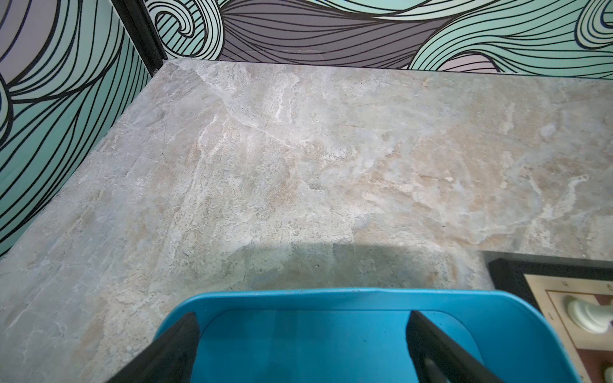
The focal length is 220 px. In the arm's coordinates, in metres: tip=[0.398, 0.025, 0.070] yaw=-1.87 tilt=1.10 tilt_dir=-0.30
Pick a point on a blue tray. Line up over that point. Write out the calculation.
Blue tray: at (301, 335)
Spot straight below the gripper: (301, 337)
Error right in the image ≈ 0.000 m
Error up in the image ≈ 0.001 m
Image right, in the arm's axes = (cos(yaw), sin(yaw)) = (cos(-1.87), sin(-1.87)) = (-0.295, -0.956)
Image up, in the arm's axes = (-sin(yaw), cos(yaw)) = (0.956, -0.295)
Move = error right · image right + error up · image up = 0.000 · (-0.295, -0.956) + 0.001 · (0.956, -0.295) = (0.001, 0.000) m
Target = tip + move = (0.398, 0.025) + (0.001, 0.000) = (0.399, 0.025) m
Length of the move = √(0.001² + 0.000²) = 0.001 m
Already lined up (within 0.02 m)? 0.001 < 0.02, so yes
